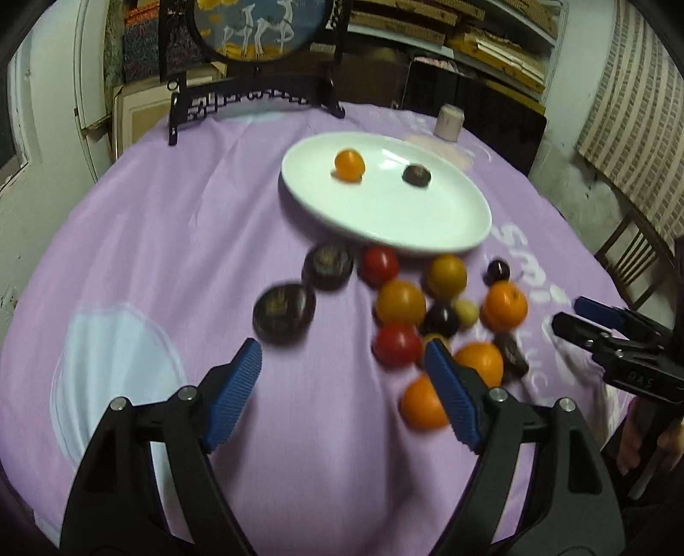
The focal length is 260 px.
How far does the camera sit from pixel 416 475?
0.388 feet

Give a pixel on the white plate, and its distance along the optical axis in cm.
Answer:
(428, 231), 27.1 cm

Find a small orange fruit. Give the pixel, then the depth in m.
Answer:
(349, 165), 0.290 m

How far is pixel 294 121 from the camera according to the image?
47.2cm

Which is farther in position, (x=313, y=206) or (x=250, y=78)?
(x=250, y=78)

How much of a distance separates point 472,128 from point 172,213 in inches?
56.42

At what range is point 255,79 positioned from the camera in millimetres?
416

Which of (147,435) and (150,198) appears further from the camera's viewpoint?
(150,198)

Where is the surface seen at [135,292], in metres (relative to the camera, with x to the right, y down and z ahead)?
(-0.169, 0.017, 0.166)

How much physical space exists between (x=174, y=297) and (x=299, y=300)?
10.3 cm

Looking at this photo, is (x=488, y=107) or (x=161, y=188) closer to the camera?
(x=161, y=188)

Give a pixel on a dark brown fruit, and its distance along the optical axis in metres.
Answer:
(417,175), 0.323 metres

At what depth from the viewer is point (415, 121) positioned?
2.034ft

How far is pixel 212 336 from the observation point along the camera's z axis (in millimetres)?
158

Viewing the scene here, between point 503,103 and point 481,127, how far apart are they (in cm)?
21.6

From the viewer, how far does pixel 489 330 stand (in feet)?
0.669

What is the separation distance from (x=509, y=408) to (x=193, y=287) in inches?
8.19

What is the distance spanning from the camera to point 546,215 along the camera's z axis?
38.4 cm

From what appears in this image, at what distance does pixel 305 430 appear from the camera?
13.2 centimetres

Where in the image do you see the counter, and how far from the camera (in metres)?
(128, 240), 0.200 metres

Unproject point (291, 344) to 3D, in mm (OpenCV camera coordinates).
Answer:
(-34, 49, 170)
